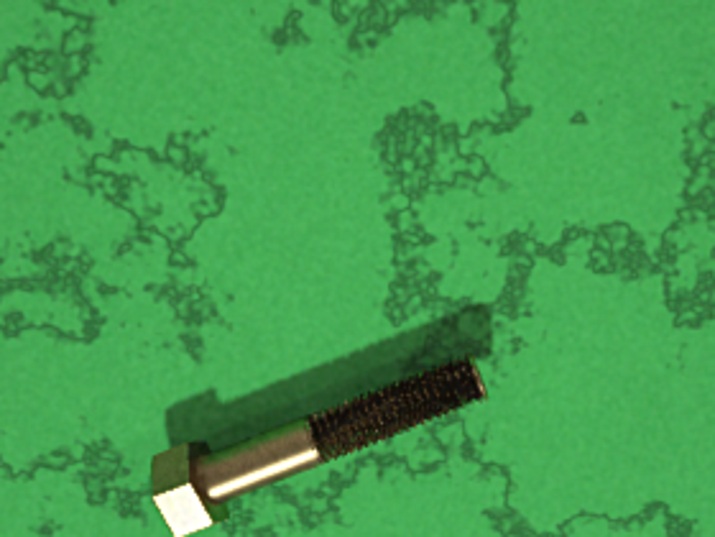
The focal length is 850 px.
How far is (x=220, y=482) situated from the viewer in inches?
9.93

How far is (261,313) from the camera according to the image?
258 millimetres

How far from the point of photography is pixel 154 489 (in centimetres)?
25.0

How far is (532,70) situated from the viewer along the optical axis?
23.4cm

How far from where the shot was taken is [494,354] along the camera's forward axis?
0.853 ft
